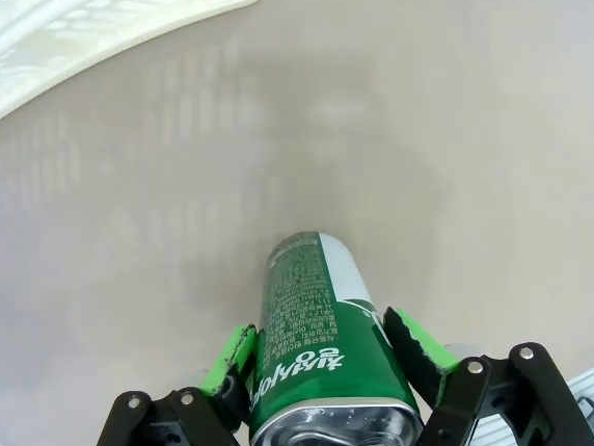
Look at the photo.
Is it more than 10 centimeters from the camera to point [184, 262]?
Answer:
yes
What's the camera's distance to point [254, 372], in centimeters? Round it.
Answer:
12 centimeters
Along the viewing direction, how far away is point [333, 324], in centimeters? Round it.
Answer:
12 centimeters
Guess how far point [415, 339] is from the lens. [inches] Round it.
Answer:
5 inches
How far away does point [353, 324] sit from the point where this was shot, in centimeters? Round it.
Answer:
12 centimeters
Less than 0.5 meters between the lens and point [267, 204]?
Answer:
yes
